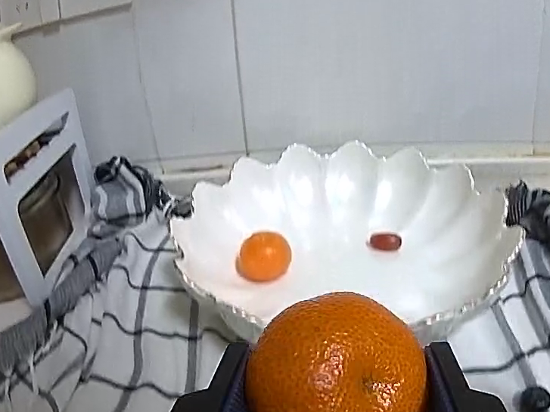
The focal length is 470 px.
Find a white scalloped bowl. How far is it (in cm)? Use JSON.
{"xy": [324, 202], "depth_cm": 48.2}
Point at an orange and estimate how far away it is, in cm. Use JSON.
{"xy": [336, 373], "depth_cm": 9.5}
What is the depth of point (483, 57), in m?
0.468
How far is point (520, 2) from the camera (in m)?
0.434
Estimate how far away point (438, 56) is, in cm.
46.6
